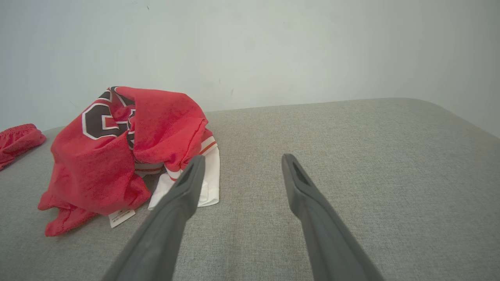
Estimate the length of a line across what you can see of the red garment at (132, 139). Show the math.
Real size ≈ 19.8 cm
Edge pixels: (55, 206), (185, 94)
Size in the image = √((185 - 55)² + (206 - 94)²) = 172 px
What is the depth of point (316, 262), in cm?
6.3
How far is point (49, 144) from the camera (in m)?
0.38
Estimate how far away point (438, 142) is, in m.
0.26
